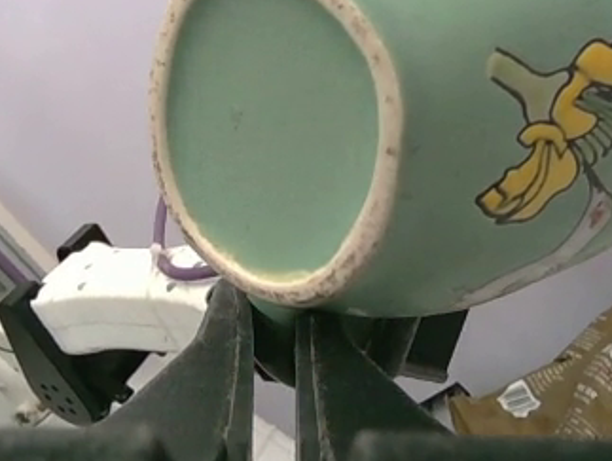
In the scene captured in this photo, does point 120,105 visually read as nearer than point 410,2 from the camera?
No

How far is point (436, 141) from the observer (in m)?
0.09

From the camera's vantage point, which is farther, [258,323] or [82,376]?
[82,376]

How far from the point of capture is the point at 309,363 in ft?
0.33

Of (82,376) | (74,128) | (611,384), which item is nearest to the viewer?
(82,376)

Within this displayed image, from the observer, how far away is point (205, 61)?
0.10m

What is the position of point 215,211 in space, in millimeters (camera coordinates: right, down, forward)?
(-14, -3, 113)

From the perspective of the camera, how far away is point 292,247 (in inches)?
4.16

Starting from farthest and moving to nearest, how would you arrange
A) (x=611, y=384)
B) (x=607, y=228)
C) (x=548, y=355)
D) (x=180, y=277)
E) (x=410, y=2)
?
1. (x=548, y=355)
2. (x=611, y=384)
3. (x=180, y=277)
4. (x=607, y=228)
5. (x=410, y=2)

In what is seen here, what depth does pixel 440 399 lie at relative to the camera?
2.804 ft

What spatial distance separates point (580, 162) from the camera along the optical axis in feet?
0.33

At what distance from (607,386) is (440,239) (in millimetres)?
583

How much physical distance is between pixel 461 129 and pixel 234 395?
4.2cm

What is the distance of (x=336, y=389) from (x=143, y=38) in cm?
68.8

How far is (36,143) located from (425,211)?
75.3 centimetres

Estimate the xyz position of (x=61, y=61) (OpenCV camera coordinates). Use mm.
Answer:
(-248, -171, 742)

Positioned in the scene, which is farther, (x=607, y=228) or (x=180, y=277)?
(x=180, y=277)

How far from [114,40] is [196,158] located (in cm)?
66.6

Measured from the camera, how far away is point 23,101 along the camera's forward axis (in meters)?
0.76

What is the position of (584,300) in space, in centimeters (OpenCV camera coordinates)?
(29.3, 7.3, 79.4)

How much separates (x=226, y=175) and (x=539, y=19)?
0.05m

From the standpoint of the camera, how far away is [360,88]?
0.09 meters

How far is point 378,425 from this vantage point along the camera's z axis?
0.260ft
